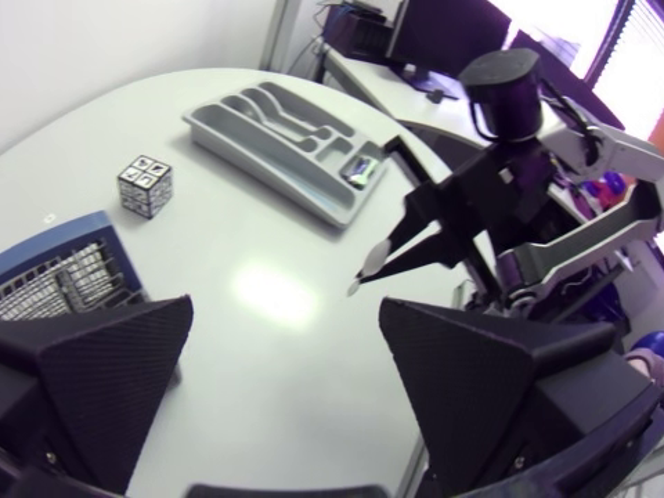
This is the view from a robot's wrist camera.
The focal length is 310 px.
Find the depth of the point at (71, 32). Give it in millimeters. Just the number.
352

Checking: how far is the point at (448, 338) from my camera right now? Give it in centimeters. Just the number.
7.2

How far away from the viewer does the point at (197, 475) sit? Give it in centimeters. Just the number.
24.1

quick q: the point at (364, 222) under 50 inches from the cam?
Yep

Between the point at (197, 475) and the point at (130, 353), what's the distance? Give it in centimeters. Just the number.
28.9

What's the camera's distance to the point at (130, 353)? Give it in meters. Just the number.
0.062

